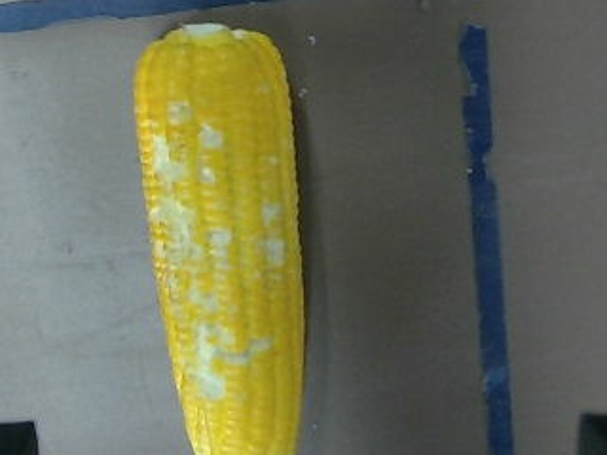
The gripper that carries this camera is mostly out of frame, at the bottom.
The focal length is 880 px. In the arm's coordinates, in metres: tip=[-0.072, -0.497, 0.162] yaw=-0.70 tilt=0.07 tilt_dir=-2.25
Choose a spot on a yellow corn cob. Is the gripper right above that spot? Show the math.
Yellow corn cob: at (213, 101)
Spot straight below the gripper: (274, 241)
Gap right in the picture ≈ -0.017 m
Gap up in the picture ≈ 0.045 m
Picture right, in the arm's axes = (cos(yaw), sin(yaw)) = (cos(-0.70), sin(-0.70)) = (0.765, -0.644)
Picture up, in the arm's axes = (-sin(yaw), cos(yaw)) = (0.644, 0.765)
Move = gap right × picture right + gap up × picture up = -0.017 × (0.765, -0.644) + 0.045 × (0.644, 0.765) = (0.016, 0.045) m
New position = tip + move = (-0.072, -0.497) + (0.016, 0.045) = (-0.056, -0.452) m
Distance to move = √(0.016² + 0.045²) = 0.048 m
Lined up (within 0.02 m)? 0.048 ≥ 0.02, so no
